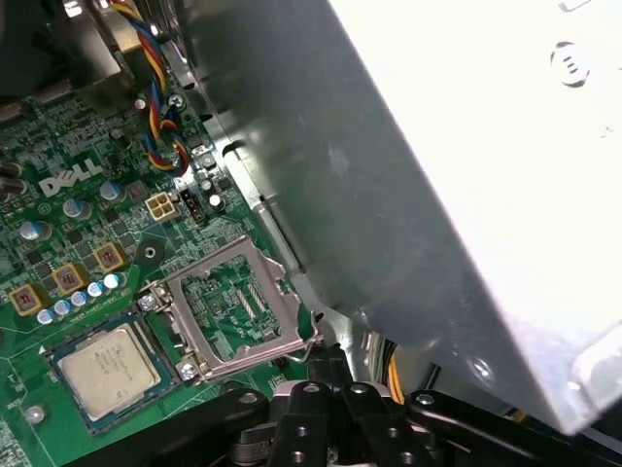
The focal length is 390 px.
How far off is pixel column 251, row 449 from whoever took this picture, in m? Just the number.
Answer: 0.094
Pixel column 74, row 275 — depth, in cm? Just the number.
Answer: 16.3
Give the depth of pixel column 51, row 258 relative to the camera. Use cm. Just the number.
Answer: 16.8
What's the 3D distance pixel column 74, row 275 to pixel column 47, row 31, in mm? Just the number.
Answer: 97
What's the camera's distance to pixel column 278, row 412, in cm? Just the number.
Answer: 10.7
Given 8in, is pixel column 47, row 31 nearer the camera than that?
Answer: Yes
